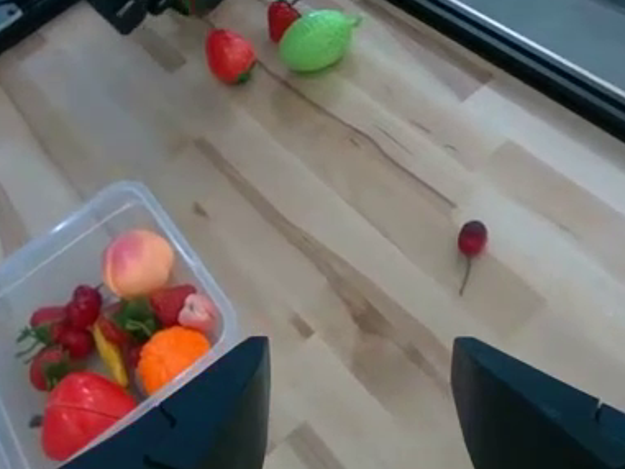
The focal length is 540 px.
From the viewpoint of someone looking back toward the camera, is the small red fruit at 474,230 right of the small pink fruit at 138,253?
no
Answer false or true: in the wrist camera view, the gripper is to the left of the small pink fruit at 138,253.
false
